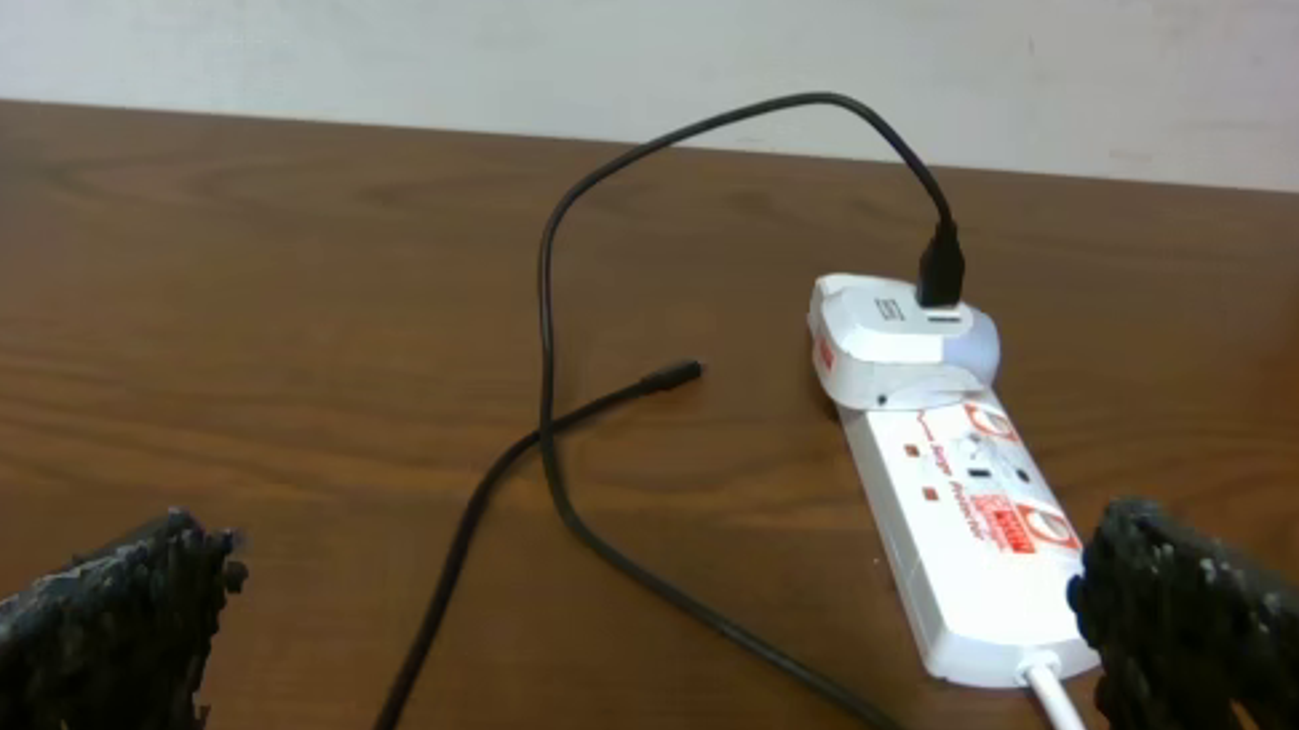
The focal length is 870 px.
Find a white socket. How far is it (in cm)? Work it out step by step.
Location: (976, 498)
Endpoints: (892, 565), (1059, 508)
Span in pixels = √((1059 - 892)² + (565 - 508)²) = 176 px
Real span ≈ 6.2 cm
Depth = focal length · real span / span in pixels = 870 · 6.2 / 176 = 30.6 cm
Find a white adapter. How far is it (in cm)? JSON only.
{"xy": [886, 335], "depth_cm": 34.5}
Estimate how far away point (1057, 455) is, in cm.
36.8
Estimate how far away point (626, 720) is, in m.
0.26
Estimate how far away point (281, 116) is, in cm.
61.2
